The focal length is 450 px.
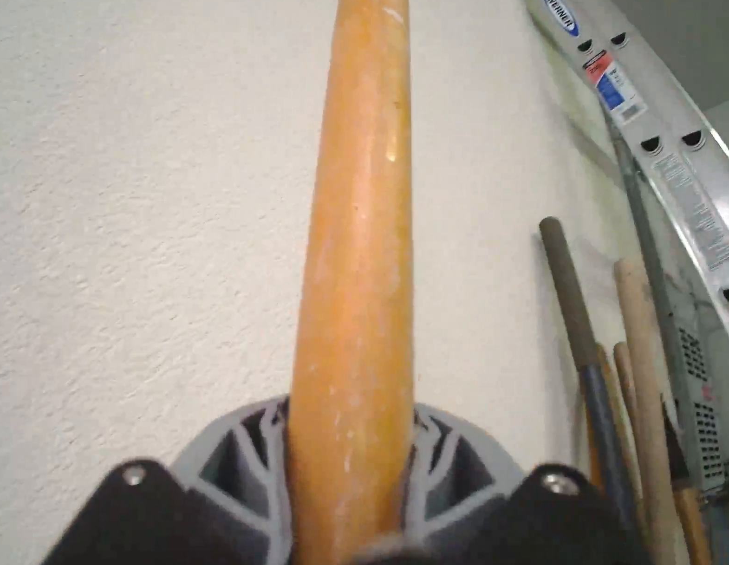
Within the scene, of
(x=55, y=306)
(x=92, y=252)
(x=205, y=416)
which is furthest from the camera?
(x=205, y=416)

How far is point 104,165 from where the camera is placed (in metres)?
0.288

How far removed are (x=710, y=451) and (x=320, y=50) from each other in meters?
1.497

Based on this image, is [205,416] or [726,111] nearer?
[205,416]

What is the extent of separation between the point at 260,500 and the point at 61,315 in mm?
227

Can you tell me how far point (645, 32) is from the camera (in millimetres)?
2110

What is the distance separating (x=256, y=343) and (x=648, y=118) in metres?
0.808

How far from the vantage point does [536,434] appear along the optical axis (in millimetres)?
553

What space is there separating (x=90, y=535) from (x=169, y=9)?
0.421 meters

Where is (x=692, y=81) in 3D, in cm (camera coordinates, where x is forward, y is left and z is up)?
(236.3, -191.9, 115.4)

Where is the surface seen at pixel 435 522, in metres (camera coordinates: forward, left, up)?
(0.078, -0.013, -0.042)

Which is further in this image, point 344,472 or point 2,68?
point 2,68

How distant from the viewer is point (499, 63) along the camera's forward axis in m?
0.825

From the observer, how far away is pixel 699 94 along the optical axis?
2440mm

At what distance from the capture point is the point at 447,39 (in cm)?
70.6

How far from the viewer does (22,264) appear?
0.238 m

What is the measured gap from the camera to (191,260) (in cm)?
31.4
